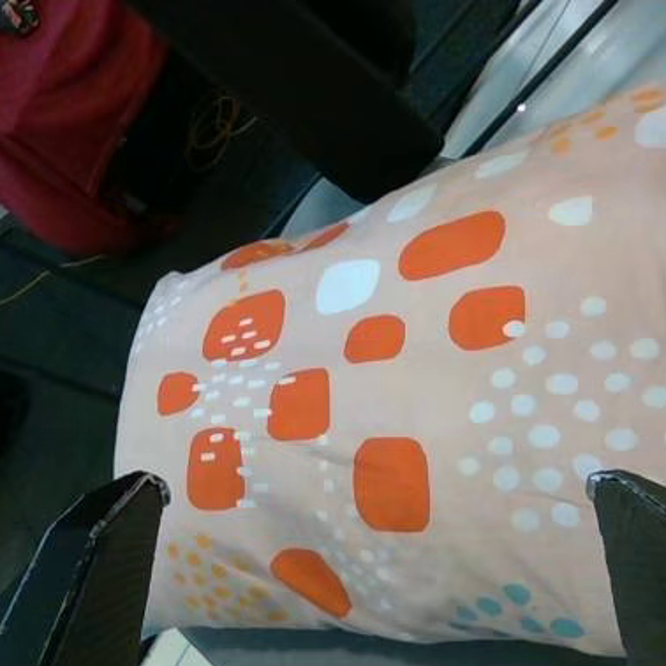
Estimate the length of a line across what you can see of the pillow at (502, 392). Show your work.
True size ≈ 35.5 cm
Edge pixels: (502, 148), (502, 636)
Size in pixels = 636 - 148 = 488 px
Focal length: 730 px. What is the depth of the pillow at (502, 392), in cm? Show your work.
Distance = focal length × true size / size in pixels = 730 × 35.5 / 488 = 53.1 cm
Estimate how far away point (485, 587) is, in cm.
44.5
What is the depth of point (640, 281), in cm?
42.3
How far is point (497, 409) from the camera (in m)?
0.443
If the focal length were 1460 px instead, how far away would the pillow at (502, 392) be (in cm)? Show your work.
Distance = focal length × true size / size in pixels = 1460 × 35.5 / 488 = 106.2 cm
